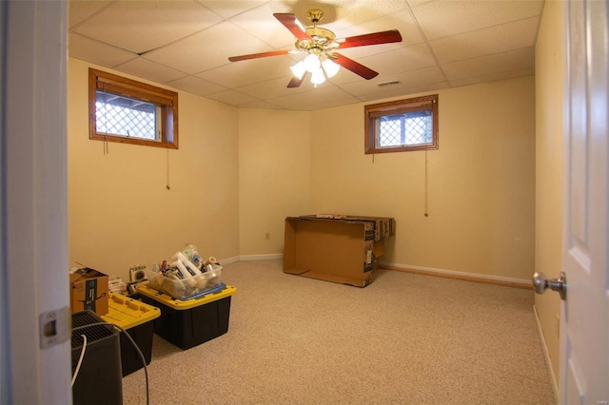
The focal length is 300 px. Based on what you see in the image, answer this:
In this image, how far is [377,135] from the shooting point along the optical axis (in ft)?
14.6

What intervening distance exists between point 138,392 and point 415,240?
139 inches

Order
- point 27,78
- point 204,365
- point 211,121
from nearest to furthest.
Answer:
point 27,78 → point 204,365 → point 211,121

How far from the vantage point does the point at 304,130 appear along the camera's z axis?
4988mm

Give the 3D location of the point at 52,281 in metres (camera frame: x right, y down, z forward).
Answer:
(-0.43, 0.13, 0.50)

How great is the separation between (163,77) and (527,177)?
14.2ft

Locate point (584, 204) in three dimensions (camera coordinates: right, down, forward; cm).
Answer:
(58, 0, 61)

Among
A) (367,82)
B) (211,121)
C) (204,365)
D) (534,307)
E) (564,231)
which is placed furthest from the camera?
(211,121)

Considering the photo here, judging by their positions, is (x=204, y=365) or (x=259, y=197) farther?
(x=259, y=197)

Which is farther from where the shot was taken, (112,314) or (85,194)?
(85,194)

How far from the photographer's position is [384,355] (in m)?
2.05

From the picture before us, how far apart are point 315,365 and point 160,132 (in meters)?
3.30

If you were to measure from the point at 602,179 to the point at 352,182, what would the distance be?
414 cm

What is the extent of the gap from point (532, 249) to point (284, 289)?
2851 mm

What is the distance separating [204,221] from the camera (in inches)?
166

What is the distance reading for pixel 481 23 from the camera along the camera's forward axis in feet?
7.67

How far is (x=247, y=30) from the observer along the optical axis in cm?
245

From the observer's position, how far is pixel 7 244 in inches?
17.6

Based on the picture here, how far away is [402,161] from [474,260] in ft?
5.14

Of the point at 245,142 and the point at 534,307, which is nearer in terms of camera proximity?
the point at 534,307

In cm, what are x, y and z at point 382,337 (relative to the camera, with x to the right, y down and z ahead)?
(60, 104, 230)

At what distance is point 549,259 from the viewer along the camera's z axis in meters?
1.86

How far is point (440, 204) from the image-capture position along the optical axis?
13.0ft
